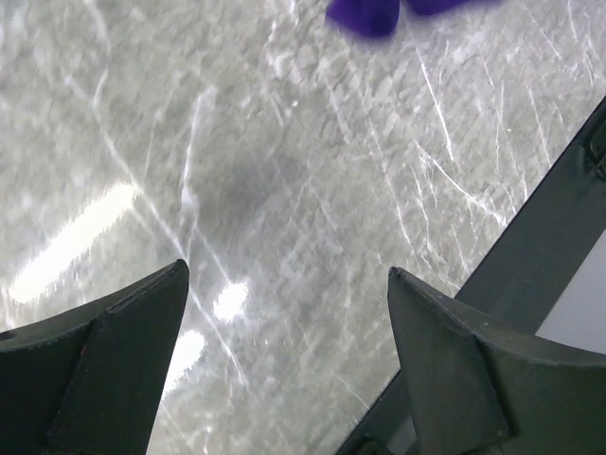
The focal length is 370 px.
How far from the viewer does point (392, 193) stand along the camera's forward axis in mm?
356

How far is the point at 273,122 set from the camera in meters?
0.314

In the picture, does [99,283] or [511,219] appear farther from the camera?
[511,219]

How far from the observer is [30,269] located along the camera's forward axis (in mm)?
262

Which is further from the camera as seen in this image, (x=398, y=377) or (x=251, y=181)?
(x=398, y=377)

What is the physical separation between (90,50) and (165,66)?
52 millimetres

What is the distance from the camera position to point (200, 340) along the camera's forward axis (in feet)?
1.000

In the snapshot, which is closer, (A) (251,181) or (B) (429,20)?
(A) (251,181)

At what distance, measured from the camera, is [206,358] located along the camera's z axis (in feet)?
1.009

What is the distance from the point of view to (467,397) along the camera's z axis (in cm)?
7.8

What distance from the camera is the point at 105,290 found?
0.279 m

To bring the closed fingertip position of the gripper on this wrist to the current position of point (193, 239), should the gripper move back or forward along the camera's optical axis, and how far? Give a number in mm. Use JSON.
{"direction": "forward", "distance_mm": 149}

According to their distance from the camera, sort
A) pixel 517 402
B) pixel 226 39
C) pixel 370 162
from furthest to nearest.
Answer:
1. pixel 370 162
2. pixel 226 39
3. pixel 517 402

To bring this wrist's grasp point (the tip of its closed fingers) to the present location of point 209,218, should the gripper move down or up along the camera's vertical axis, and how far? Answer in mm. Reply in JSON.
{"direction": "up", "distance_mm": 27}

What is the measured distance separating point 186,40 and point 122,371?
26.9 centimetres

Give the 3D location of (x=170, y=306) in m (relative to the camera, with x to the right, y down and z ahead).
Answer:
(-0.046, 0.027, 0.131)

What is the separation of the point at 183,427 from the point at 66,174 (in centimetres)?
21.9

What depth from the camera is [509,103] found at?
399 mm

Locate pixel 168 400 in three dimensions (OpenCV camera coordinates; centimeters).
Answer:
(-10.9, 13.9, 29.9)

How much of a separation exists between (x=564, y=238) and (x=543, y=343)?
44.2 centimetres

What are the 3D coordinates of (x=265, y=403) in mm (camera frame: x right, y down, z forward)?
(-32, 154, 327)

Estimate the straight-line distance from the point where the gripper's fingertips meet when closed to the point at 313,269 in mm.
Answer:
187

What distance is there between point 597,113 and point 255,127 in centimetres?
42.5

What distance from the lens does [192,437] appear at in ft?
1.008

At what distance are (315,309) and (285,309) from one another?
0.029 meters

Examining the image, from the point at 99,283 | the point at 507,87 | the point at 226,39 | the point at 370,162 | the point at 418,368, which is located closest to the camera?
the point at 418,368

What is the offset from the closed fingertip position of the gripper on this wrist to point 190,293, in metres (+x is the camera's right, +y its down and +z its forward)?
(-0.084, 0.034, 0.151)
